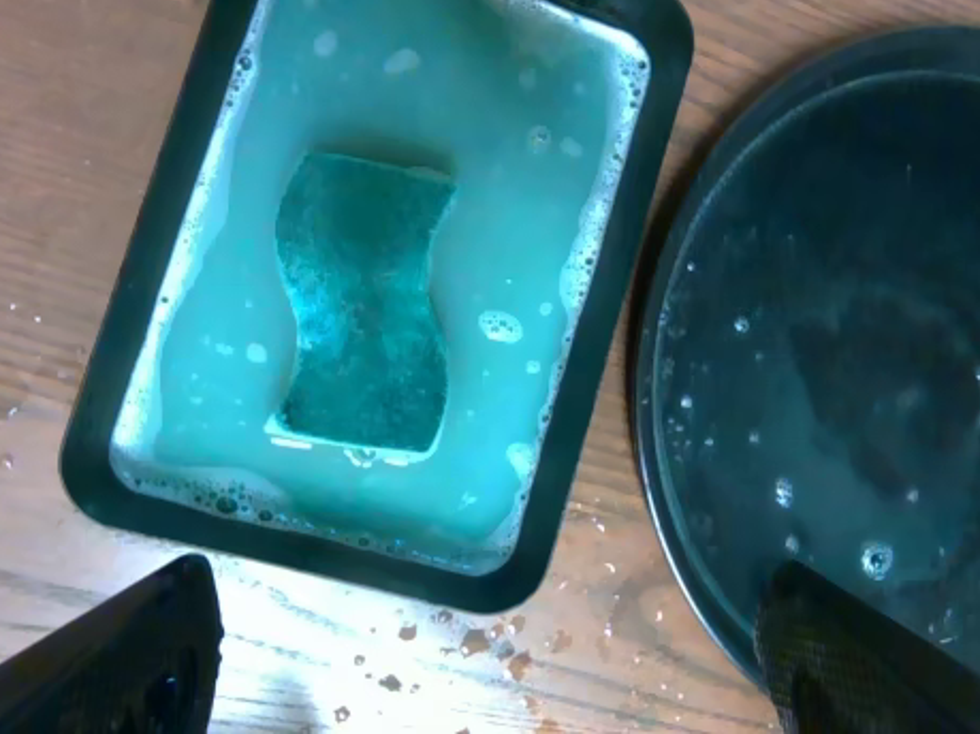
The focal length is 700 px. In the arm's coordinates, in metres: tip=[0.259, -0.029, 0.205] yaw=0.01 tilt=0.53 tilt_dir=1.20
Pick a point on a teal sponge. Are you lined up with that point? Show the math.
Teal sponge: pixel (361, 304)
Spot straight below the gripper: (383, 443)
Gap right in the image: about -0.010 m
Gap up in the image: about 0.060 m
Image right, in the arm's axes = (cos(yaw), sin(yaw)) = (cos(0.01), sin(0.01)) = (1.000, 0.010)
Image up, in the arm's axes = (-sin(yaw), cos(yaw)) = (-0.010, 1.000)
Move = gap right * image right + gap up * image up = -0.010 * (1.000, 0.010) + 0.060 * (-0.010, 1.000) = (-0.011, 0.060) m
New position = tip + move = (0.259, -0.029) + (-0.011, 0.060) = (0.248, 0.031) m
Length of the move = sqrt((-0.011)^2 + 0.060^2) = 0.061 m
Lined up (within 0.02 m)? 0.061 >= 0.02, so no
